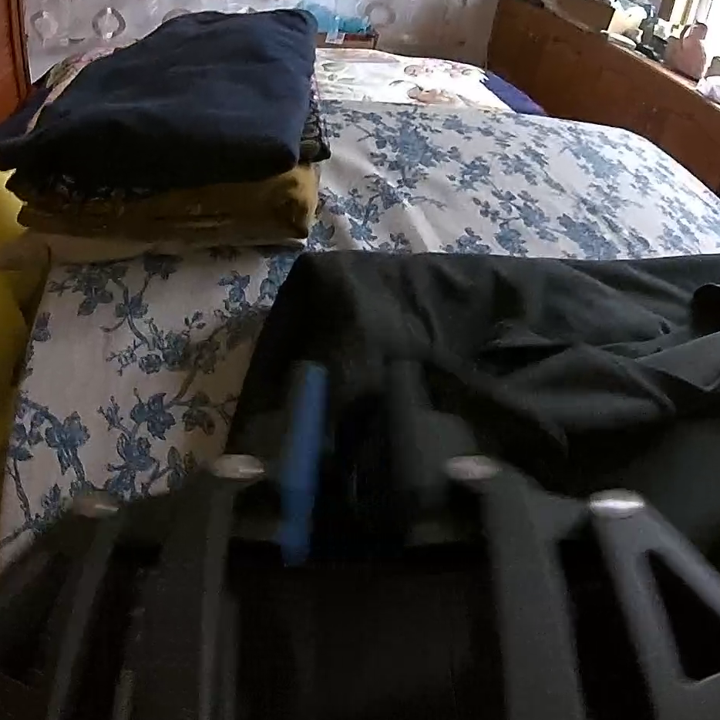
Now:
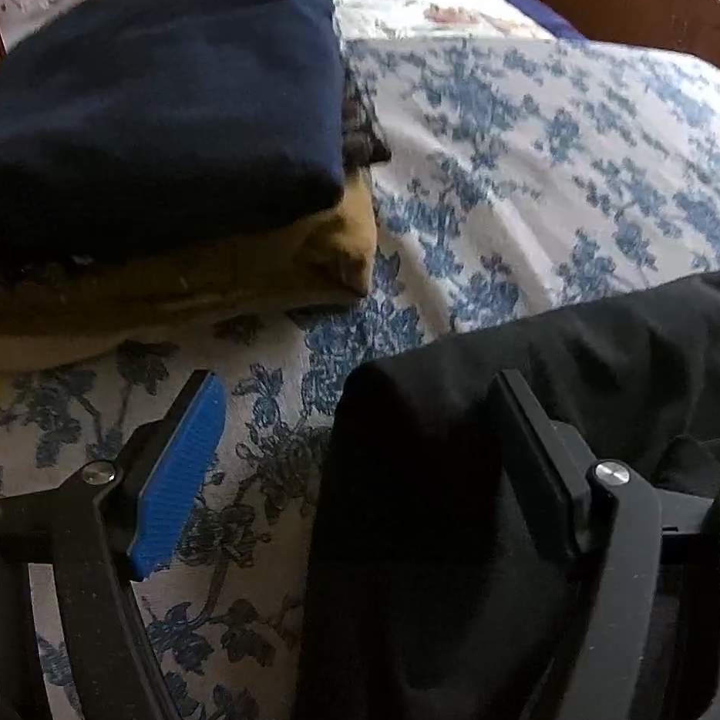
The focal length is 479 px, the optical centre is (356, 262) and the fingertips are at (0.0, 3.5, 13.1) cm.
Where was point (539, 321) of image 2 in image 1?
[411, 254]
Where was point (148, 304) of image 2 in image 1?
[169, 223]
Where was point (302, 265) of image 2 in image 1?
[268, 208]
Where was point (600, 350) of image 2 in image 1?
[452, 275]
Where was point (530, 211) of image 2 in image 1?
[433, 214]
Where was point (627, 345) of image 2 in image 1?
[473, 276]
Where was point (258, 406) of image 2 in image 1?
[232, 291]
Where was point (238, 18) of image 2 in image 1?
[249, 69]
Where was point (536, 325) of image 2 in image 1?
[407, 255]
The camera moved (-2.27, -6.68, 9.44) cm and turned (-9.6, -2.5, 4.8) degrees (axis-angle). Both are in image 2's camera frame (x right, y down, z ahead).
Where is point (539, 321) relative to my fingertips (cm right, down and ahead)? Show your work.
Match in image 1: (411, 254)
Lens distortion: small
Corrected for the turn = (411, 254) rotated by (9.6, 2.5, -4.8) degrees = (429, 167)
Disparity in y = 167 - 321 = -154 px
Pixels from centre = 167 - 262 = -95 px
Depth = (focal length · move down - pixels from centre · move ahead) / disparity = (479 · (-6.68) - (-95) · 9.44) / (-154) = (-3199.72 - (-896.8)) / (-154) = -2302.92 / (-154) = 15.0 cm
Right of the camera ≈ 6.0 cm
Down from the camera ≈ 2.0 cm
From the fingertips = (right, down, depth) - fingertips = (6.0, 2.0, 15.0) - (0.0, 3.5, 13.1) = (6.0, -1.5, 1.9) cm
Would closing now pinch that exact spot? no
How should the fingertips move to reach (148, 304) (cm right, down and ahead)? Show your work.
Match in image 1: (169, 223)
Lens distortion: large, but it has little effect on this depth
Corrected for the turn = (169, 223) rotated by (9.6, 2.5, -4.8) degrees = (182, 157)
Disparity in y = 157 - 304 = -147 px
Pixels from centre = 157 - 262 = -105 px
Depth = (focal length · move down - pixels from centre · move ahead) / disparity = (479 · (-6.68) - (-105) · 9.44) / (-147) = (-3199.72 - (-991.2)) / (-147) = -2208.52 / (-147) = 15.0 cm
Right of the camera ≈ -7.0 cm
Down from the camera ≈ 1.4 cm
From the fingertips = (right, down, depth) - fingertips = (-7.0, 1.4, 15.0) - (0.0, 3.5, 13.1) = (-7.0, -2.1, 1.9) cm
Would closing now pinch that exact spot? no
